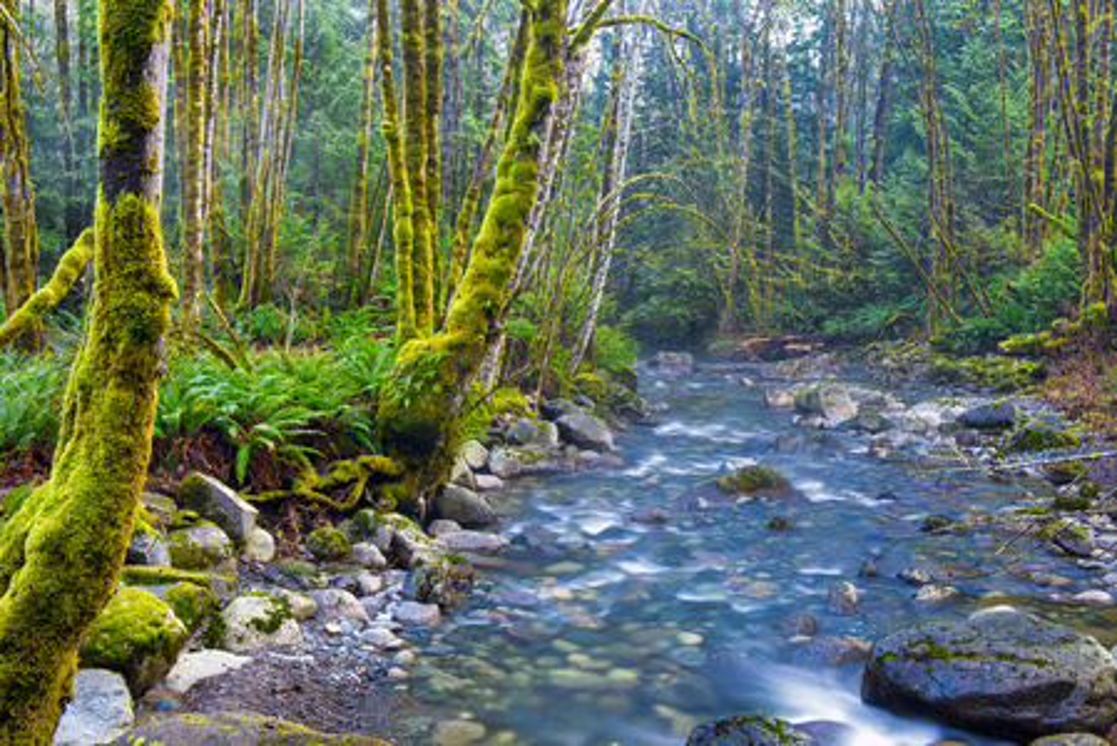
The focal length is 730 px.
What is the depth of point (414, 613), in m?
3.885
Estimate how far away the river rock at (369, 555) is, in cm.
444.5
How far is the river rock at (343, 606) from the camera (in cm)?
376.5
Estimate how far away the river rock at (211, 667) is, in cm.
294.2
